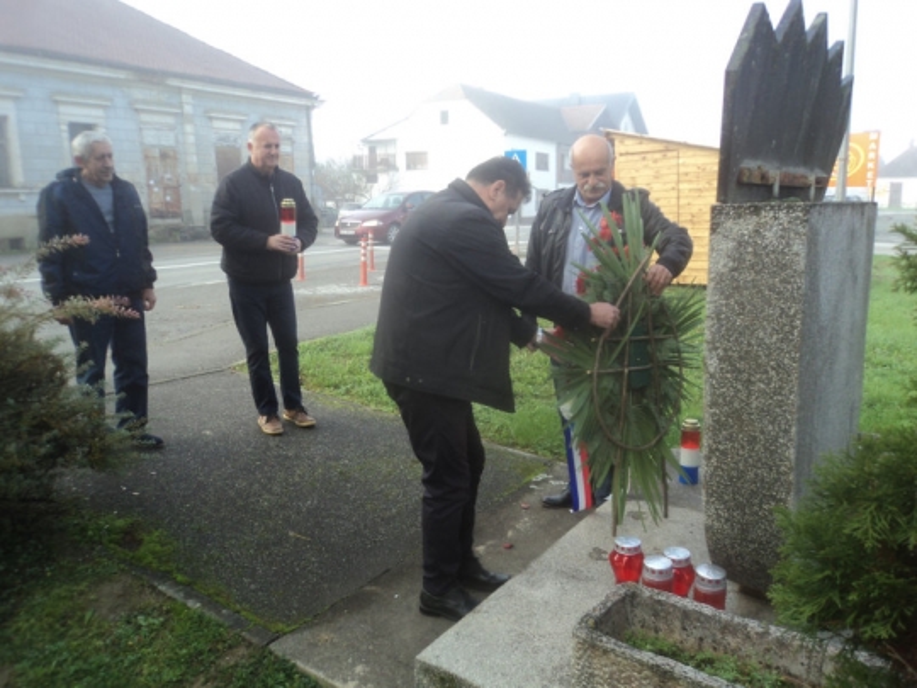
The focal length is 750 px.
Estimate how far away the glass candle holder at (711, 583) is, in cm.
249.2
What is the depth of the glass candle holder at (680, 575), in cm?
259.8
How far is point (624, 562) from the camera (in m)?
2.68
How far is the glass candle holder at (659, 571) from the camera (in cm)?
248.2
